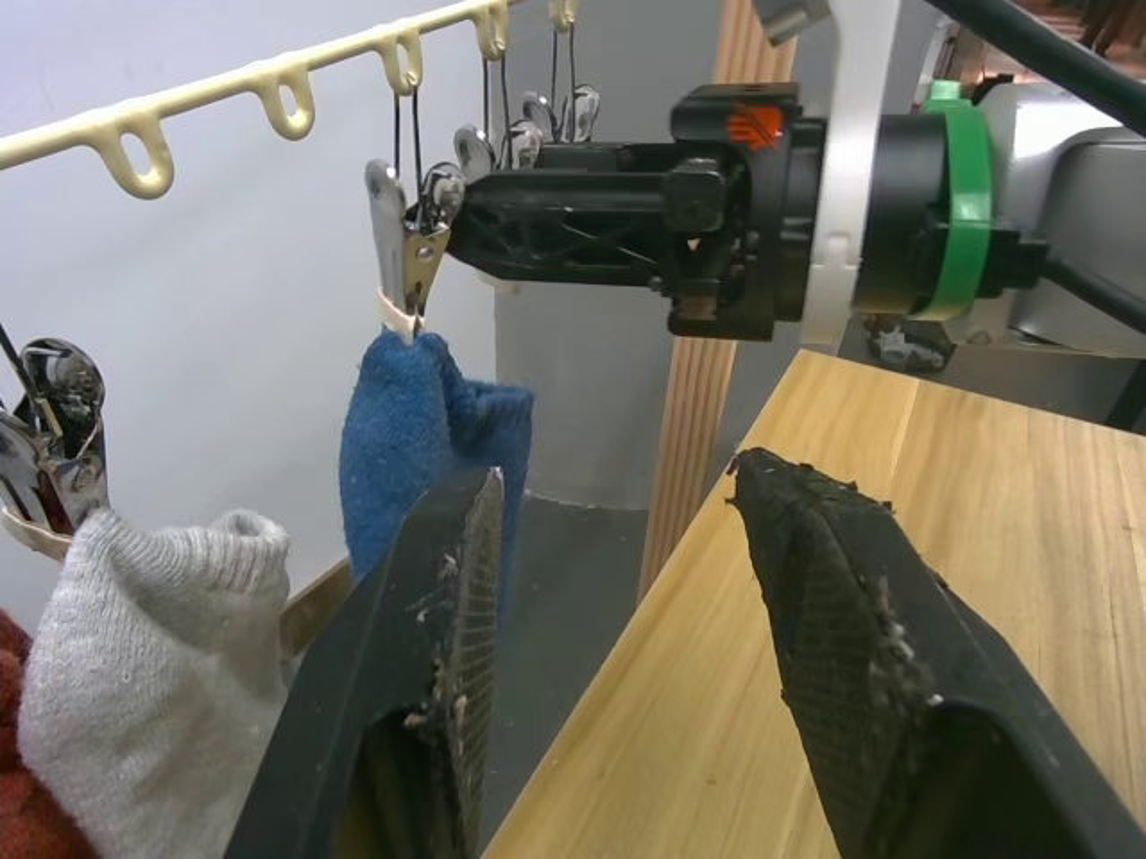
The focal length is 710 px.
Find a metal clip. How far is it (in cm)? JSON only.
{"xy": [54, 460], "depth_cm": 12.8}
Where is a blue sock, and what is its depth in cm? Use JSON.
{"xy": [423, 425], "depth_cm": 18.4}
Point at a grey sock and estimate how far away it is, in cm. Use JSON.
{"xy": [153, 680], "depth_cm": 14.5}
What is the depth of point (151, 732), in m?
0.148
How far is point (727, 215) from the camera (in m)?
0.153
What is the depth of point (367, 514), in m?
0.193
